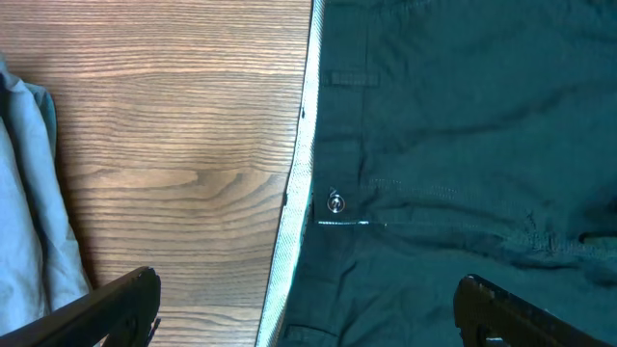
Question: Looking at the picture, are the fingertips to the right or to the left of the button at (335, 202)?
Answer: Left.

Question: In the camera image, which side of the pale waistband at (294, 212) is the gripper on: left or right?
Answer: Right.

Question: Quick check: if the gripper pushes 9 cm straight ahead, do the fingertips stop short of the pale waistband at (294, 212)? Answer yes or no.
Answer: Yes.

